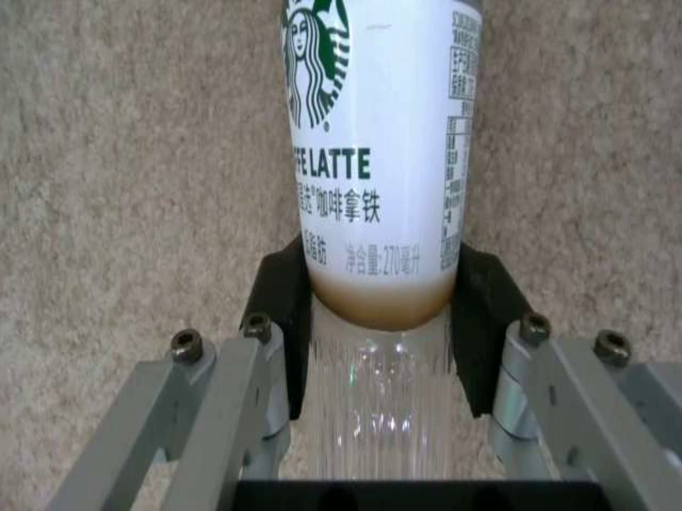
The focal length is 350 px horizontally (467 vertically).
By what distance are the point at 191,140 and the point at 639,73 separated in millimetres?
147

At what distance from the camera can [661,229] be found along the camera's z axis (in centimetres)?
11.3

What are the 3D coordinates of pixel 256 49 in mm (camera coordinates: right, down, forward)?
(-30, -54, 119)

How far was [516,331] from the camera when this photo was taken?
0.275 ft

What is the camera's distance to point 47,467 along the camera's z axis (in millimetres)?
185

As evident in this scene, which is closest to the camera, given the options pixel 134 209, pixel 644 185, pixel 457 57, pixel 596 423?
pixel 596 423

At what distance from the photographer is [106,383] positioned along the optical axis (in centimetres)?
16.3

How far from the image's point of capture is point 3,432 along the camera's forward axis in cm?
18.4

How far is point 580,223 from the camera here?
0.386ft

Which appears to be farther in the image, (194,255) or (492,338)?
(194,255)

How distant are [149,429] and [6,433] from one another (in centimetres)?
19.0

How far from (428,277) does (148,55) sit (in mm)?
112

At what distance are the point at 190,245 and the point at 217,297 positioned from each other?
19mm

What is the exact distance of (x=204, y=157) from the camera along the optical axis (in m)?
0.128

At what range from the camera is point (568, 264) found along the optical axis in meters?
0.121

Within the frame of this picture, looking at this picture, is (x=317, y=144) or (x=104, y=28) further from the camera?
(x=104, y=28)

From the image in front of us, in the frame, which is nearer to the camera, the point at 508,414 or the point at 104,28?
the point at 508,414

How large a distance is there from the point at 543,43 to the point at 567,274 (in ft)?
0.195

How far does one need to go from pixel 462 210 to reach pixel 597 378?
0.045 meters

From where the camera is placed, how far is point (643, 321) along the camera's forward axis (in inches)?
4.76

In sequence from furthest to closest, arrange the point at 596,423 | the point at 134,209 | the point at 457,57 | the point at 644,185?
the point at 134,209
the point at 644,185
the point at 457,57
the point at 596,423

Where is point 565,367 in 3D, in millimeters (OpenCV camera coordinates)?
(44, 17, 68)

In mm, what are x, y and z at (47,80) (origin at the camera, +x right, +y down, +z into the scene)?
(-111, -49, 129)
